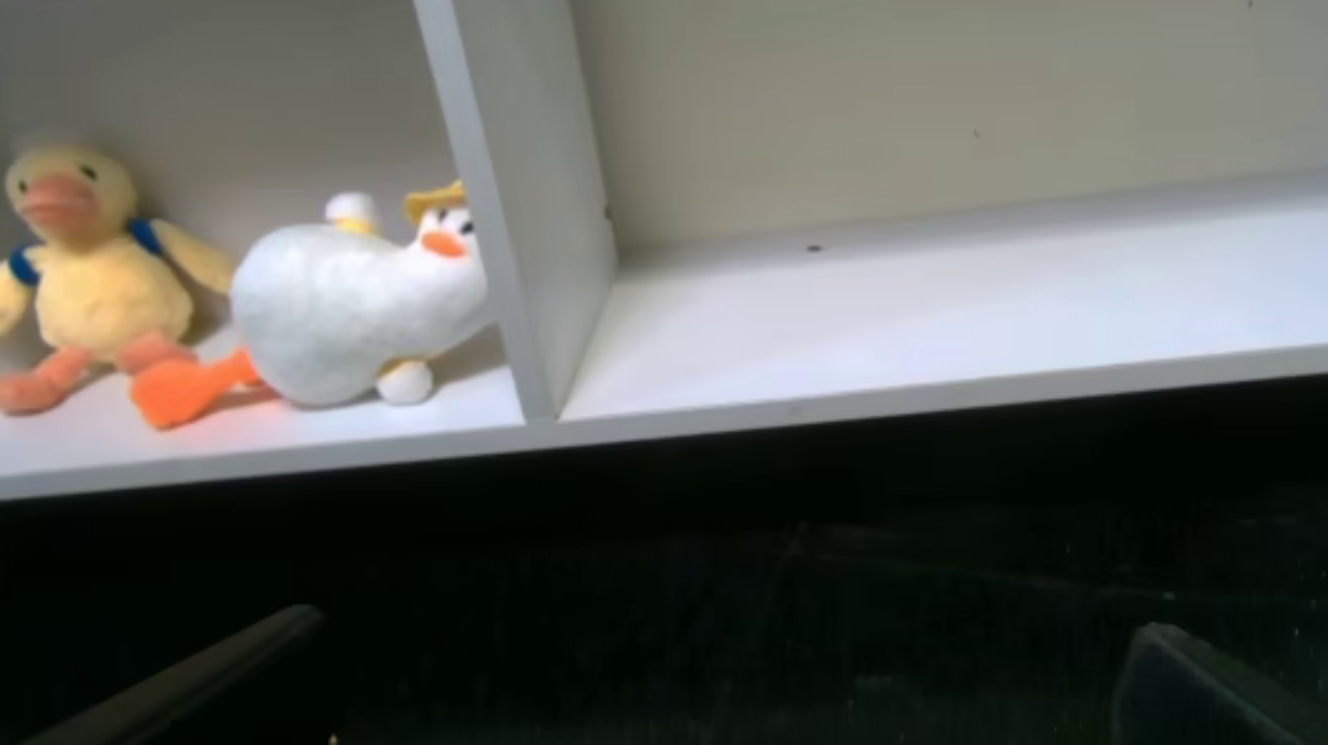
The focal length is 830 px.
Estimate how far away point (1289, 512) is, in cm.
34.5
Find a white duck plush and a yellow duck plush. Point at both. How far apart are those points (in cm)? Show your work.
White duck plush: at (357, 304), depth ≈ 32.8 cm
Yellow duck plush: at (99, 279), depth ≈ 39.6 cm
Difference in the image plane ≈ 15.8 cm
Depth difference = 39.6 - 32.8 = 6.8 cm
Distance = √(difference in the image plane² + depth difference²) = √(15.8² + 6.8²) = 17.2 cm
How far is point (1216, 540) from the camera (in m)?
0.338
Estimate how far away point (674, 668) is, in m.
0.318
